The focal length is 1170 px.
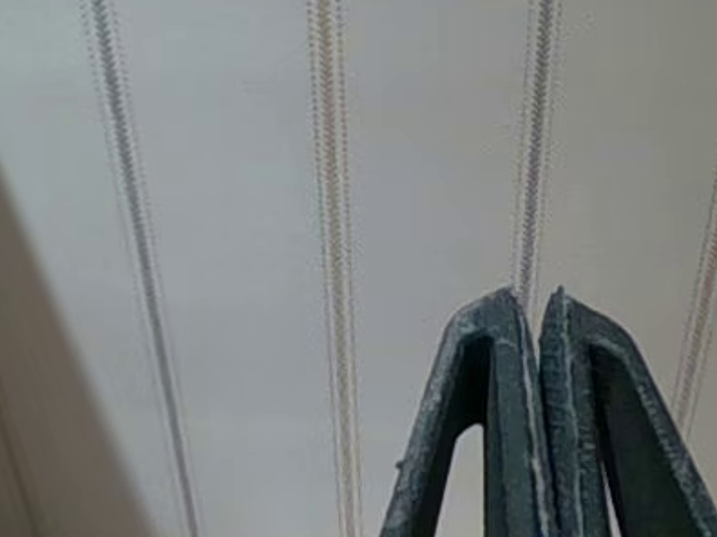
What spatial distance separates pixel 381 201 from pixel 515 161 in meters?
0.082

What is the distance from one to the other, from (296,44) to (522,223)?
16.8cm

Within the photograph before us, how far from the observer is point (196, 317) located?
2.485 ft

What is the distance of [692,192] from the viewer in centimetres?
66.8

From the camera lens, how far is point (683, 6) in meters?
0.603

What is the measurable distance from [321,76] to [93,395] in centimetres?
29.8

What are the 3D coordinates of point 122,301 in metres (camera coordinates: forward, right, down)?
(0.754, -0.149, 0.022)

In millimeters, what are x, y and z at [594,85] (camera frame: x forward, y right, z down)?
(634, 128, -97)

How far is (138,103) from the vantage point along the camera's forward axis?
666 mm

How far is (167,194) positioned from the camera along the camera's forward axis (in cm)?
70.2

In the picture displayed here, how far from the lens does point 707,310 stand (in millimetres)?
718

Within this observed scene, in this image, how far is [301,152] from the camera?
676mm

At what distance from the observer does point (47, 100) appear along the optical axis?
0.670 meters

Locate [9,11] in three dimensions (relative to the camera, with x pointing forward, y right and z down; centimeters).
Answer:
(64.0, -18.2, -13.3)

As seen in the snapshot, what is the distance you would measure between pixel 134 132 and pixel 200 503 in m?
0.314

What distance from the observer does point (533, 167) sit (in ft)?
2.195

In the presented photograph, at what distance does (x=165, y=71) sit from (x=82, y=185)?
3.77 inches

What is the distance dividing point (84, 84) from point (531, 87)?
0.245 meters
